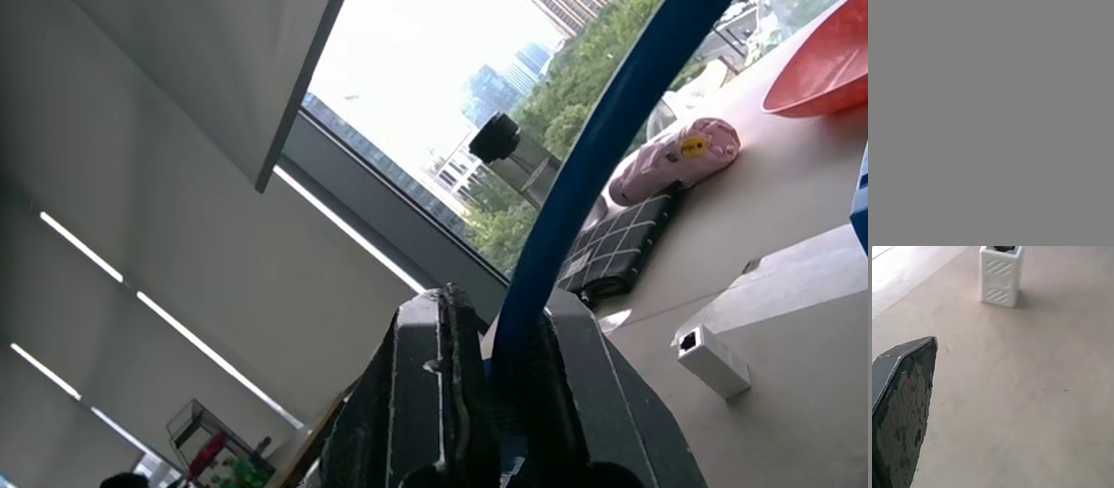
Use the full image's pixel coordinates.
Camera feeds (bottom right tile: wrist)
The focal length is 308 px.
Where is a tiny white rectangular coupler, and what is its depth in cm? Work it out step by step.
Position in the image: (1001, 270)
Opposite edges: (979, 267), (1021, 271)
Span in the image = sqrt((1021 - 979)**2 + (271 - 267)**2) = 42 px
Physical span ~ 2.1 cm
Distance = focal length * physical span / span in the image = 308 * 2.1 / 42 = 15.4 cm
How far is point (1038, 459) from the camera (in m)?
0.117
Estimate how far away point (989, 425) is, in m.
0.125
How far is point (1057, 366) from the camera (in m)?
0.145
